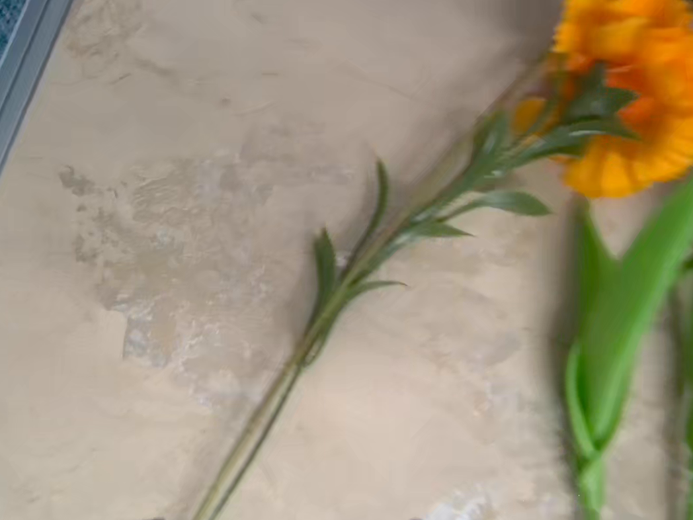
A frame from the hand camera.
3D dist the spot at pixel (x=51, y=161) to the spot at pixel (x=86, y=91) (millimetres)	36
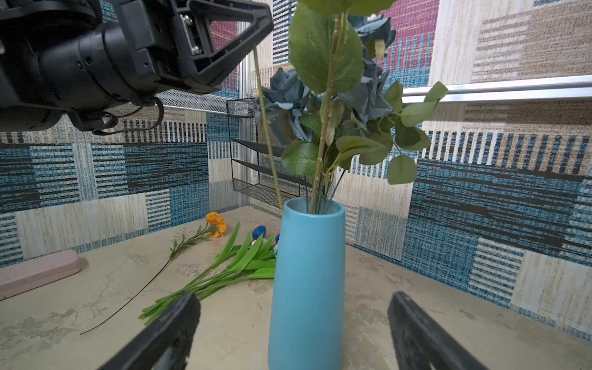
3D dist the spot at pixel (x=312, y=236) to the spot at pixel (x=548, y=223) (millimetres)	483
